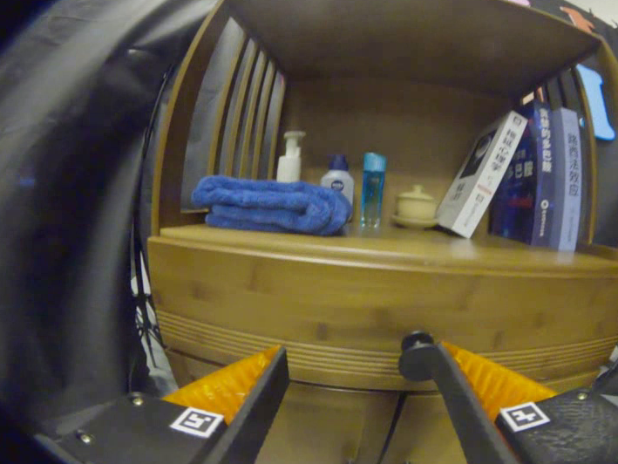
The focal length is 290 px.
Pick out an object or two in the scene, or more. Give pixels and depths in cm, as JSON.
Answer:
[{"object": "worktop", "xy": [397, 250], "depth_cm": 23.3}, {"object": "small dark round drawer knob", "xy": [416, 339], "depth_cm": 18.2}, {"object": "folded blue towel", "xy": [273, 206], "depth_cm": 29.3}, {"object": "little cream lidded jar", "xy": [417, 203], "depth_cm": 44.8}]

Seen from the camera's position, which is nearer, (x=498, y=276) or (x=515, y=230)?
(x=498, y=276)

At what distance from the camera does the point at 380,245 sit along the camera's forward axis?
260mm

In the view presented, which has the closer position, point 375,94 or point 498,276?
point 498,276

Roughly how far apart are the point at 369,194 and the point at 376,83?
0.33 meters

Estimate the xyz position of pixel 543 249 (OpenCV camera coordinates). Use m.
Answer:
(0.309, 0.023, 0.287)

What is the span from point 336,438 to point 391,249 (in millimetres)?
244

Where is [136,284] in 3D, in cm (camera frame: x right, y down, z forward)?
(-52.5, 16.8, 73.0)

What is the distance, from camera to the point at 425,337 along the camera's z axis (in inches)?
7.19

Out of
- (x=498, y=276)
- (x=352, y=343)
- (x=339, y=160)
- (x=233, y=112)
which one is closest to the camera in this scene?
(x=498, y=276)

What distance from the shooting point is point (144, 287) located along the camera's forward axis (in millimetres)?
757

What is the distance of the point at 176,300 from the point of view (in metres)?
0.25

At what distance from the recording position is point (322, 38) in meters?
0.40

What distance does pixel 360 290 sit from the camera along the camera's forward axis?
21.0 cm

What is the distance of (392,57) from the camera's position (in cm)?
44.2

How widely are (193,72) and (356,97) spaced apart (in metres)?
0.42

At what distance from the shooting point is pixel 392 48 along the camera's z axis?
407 millimetres

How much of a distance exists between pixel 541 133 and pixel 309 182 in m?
0.47
